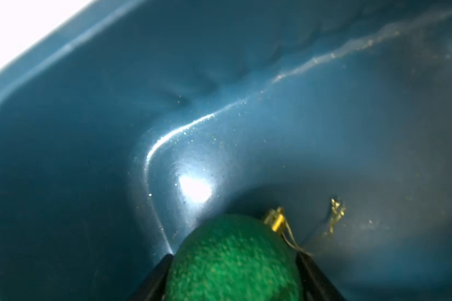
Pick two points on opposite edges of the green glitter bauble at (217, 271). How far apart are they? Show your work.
True span ≈ 5.4 cm
Opposite edges: (169, 271), (297, 271)
Span in pixels = 297 - 169 = 128 px
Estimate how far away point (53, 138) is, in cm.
7.0
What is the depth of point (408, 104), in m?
0.092
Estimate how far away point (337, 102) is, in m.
0.095
